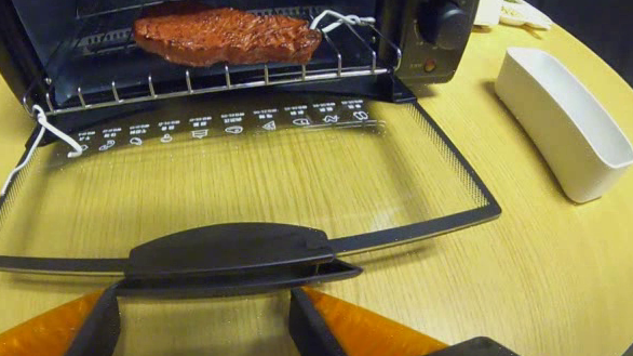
What's the spatial distance between the door handle at pixel (237, 252) and point (283, 279)? Give it in cm.
2.8 centimeters
Estimate the camera's range to point (39, 352). Give it in cm.
7.1 centimeters
I want to know how far the door handle at pixel (237, 252) is from the camera. Give it in cm.
14.8 centimeters
I'd like the distance from the camera to point (284, 311). Give it in cm.
16.0 centimeters
what is distance between point (116, 94) and point (294, 73)
Give it in cm.
12.8 centimeters
